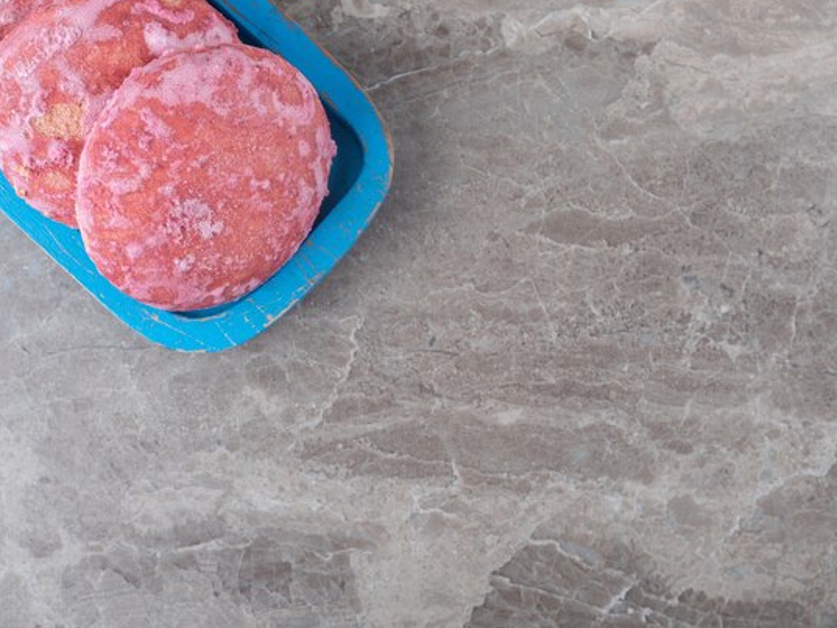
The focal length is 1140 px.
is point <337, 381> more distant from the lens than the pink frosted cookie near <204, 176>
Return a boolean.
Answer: True
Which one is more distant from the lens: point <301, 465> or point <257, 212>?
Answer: Point <301, 465>, by depth.
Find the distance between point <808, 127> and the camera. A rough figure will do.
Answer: About 365 mm.
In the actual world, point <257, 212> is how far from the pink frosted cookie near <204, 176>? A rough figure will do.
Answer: Roughly 18 mm.
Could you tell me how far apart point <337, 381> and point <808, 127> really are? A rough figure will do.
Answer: Just about 174 mm.
